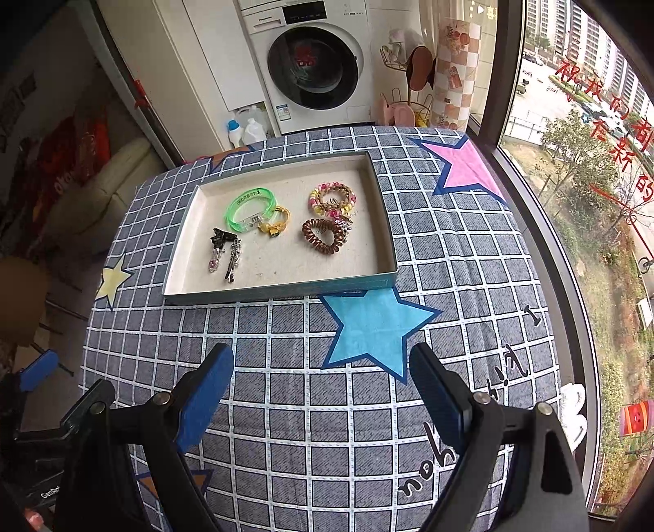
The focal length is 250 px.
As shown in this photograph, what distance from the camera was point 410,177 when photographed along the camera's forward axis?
345mm

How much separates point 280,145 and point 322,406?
0.441 metres

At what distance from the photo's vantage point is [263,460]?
0.684ft

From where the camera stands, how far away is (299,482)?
0.635 ft

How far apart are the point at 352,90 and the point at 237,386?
47.75 inches

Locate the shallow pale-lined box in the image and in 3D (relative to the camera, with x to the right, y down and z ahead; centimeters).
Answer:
[282,291], at (-4.0, 1.2, 26.8)

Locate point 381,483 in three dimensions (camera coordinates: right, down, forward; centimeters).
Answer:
(6.0, 20.0, 18.1)

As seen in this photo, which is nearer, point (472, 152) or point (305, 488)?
point (305, 488)

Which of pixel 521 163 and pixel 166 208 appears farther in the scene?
pixel 521 163

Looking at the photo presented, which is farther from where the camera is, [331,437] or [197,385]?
[331,437]

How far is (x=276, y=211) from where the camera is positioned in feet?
1.137

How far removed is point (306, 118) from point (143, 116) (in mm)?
920

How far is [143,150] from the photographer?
95.2 centimetres

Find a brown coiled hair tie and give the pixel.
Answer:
[324, 235]

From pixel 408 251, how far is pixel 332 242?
0.308ft

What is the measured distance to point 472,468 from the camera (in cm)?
4.3

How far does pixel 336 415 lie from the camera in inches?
8.74

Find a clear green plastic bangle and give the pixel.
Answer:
[248, 208]

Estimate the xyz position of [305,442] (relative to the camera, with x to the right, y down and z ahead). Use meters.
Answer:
(-0.015, 0.162, 0.214)

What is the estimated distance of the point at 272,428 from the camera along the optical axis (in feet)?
0.732
